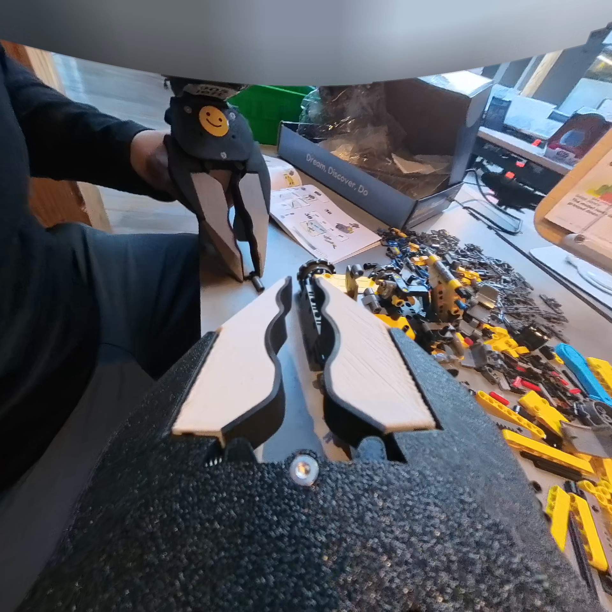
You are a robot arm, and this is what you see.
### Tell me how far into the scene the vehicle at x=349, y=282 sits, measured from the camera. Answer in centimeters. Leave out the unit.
20.0

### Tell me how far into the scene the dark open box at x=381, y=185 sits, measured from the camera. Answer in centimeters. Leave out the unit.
41.4

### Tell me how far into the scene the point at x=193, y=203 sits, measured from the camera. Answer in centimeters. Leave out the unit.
21.9

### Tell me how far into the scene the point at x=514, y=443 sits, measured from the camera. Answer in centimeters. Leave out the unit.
20.0

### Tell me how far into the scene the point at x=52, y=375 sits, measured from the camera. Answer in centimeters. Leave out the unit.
22.8

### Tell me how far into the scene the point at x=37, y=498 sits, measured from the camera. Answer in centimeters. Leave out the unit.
18.4

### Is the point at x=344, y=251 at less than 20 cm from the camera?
no

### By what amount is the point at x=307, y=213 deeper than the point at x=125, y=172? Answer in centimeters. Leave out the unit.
10.0

